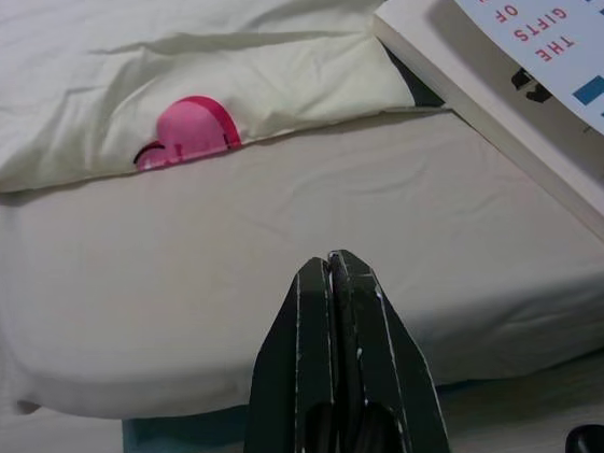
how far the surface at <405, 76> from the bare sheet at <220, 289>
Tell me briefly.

Around 169 mm.

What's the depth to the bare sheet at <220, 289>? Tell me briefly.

About 249 mm.

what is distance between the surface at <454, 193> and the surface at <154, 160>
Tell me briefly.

Somewhere around 183 mm.

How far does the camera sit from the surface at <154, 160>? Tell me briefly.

About 278 mm from the camera.

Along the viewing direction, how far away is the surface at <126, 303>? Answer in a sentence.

The depth is 254 mm.

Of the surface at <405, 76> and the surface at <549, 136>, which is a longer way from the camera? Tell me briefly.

The surface at <405, 76>, I'd say.

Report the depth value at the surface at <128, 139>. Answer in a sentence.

It's roughly 271 mm from the lens.

